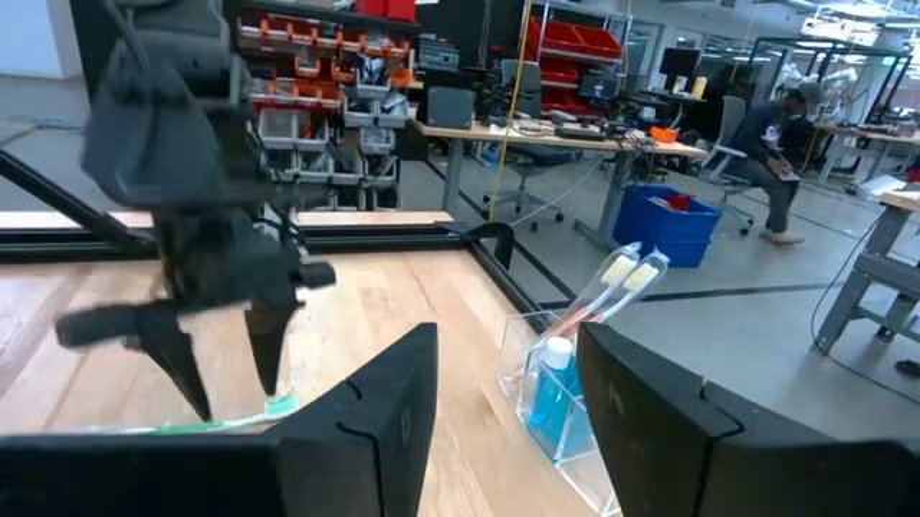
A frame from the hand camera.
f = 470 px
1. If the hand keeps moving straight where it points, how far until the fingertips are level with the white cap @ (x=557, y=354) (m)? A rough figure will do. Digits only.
0.26
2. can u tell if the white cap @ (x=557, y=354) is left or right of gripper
right
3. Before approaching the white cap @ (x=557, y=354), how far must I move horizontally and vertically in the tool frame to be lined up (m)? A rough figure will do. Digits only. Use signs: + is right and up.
[0.07, -0.17]
